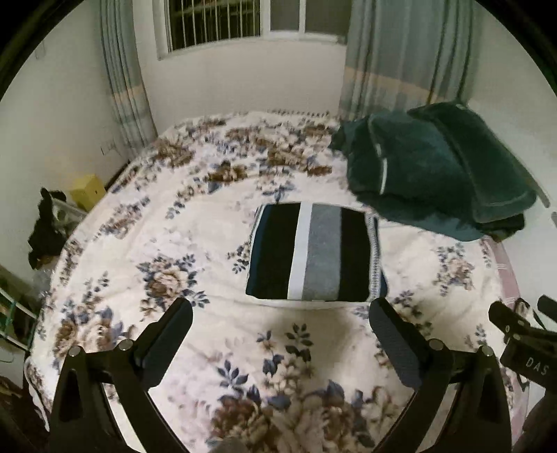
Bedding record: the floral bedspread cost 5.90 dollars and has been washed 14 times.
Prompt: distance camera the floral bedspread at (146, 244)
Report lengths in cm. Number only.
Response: 52.8

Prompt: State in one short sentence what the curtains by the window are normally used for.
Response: They are used to block light and give privacy.

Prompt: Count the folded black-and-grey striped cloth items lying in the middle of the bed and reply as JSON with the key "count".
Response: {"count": 1}

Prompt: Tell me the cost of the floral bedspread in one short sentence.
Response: The floral bedspread cost 5.90 dollars.

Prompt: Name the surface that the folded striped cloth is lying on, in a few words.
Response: A bed with a floral bedspread.

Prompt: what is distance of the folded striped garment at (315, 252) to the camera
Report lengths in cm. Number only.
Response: 42.6

